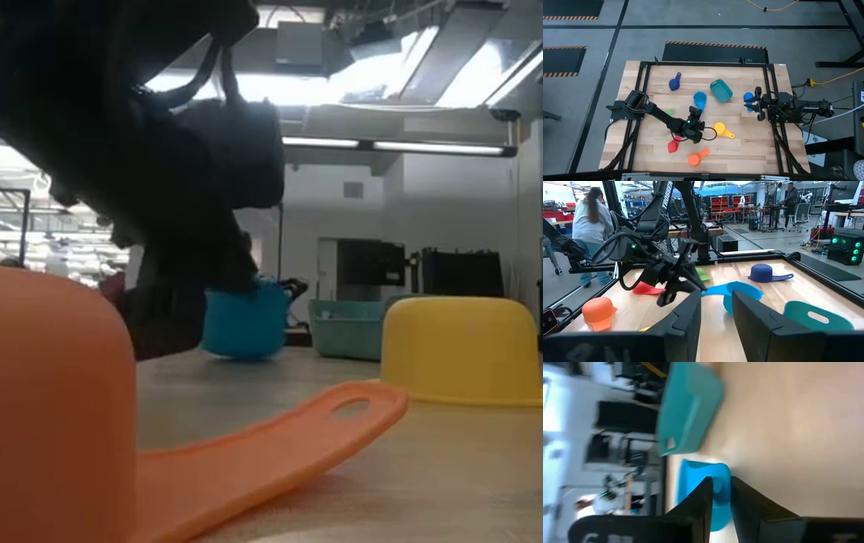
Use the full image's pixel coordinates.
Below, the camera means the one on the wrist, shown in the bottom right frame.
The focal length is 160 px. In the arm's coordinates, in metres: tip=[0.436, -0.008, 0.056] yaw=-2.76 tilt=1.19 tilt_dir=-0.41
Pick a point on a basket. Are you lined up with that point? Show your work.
Basket: at (688, 407)
Where the gripper would land if it went straight down: (720, 482)
Offset right in the picture ≈ -0.156 m
Offset up in the picture ≈ 0.179 m
Picture right, in the arm's axes = (cos(yaw), sin(yaw)) = (cos(-2.76), sin(-2.76)) = (-0.928, -0.372)
Picture up, in the arm's axes = (-sin(yaw), cos(yaw)) = (0.372, -0.928)
Move = offset right * picture right + offset up * picture up = -0.156 * (-0.928, -0.372) + 0.179 * (0.372, -0.928) = (0.211, -0.108) m
Goal = tip + move = (0.436, -0.008) + (0.211, -0.108) = (0.647, -0.116) m
Distance to move = sqrt(0.211^2 + (-0.108)^2) = 0.237 m
Lined up (within 0.02 m)? 0.237 >= 0.02, so no
